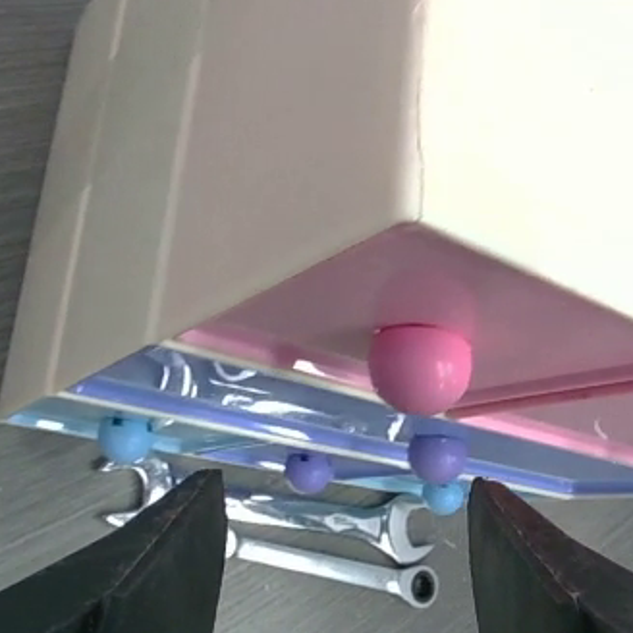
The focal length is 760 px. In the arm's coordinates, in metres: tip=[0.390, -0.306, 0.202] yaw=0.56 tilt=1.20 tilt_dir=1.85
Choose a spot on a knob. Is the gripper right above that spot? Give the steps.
Knob: at (417, 361)
Spot straight below the gripper: (76, 528)
Error right in the image ≈ -0.008 m, ignoring height (the point only appears right of the landing spot because of the viewpoint)
Error up in the image ≈ 0.018 m
Image right, in the arm's axes = (cos(yaw), sin(yaw)) = (cos(0.56), sin(0.56)) = (0.847, 0.531)
Image up, in the arm's axes = (-sin(yaw), cos(yaw)) = (-0.531, 0.847)
Move = error right × image right + error up × image up = -0.008 × (0.847, 0.531) + 0.018 × (-0.531, 0.847) = (-0.016, 0.011) m
New position = tip + move = (0.390, -0.306) + (-0.016, 0.011) = (0.374, -0.295) m
Length of the move = √((-0.016)² + 0.011²) = 0.019 m
Lined up (within 0.02 m)? 0.019 < 0.02, so yes
